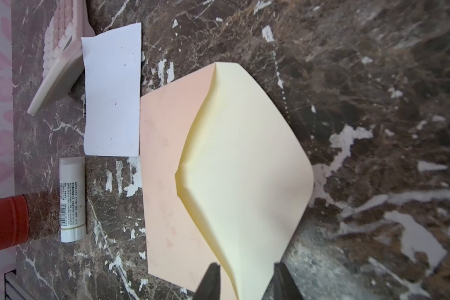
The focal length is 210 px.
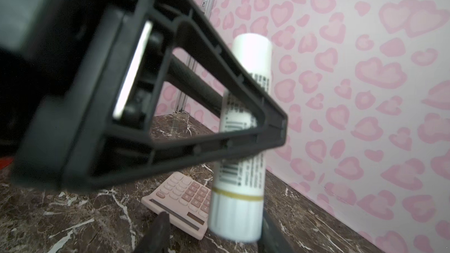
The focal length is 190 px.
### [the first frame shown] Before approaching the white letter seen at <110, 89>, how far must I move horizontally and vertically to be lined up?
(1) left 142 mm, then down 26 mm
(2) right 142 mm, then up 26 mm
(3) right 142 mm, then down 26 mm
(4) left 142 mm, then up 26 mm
4

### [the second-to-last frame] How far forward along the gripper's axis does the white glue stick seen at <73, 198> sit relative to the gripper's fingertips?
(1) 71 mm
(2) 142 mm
2

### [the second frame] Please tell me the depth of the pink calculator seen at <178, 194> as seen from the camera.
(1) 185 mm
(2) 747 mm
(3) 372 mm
3

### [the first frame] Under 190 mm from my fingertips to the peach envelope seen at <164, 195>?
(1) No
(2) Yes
2

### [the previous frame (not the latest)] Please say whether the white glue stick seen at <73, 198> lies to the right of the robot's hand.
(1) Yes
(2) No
2

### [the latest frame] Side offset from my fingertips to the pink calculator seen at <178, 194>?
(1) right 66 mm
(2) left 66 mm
2

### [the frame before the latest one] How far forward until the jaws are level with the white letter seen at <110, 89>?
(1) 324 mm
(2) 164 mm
2

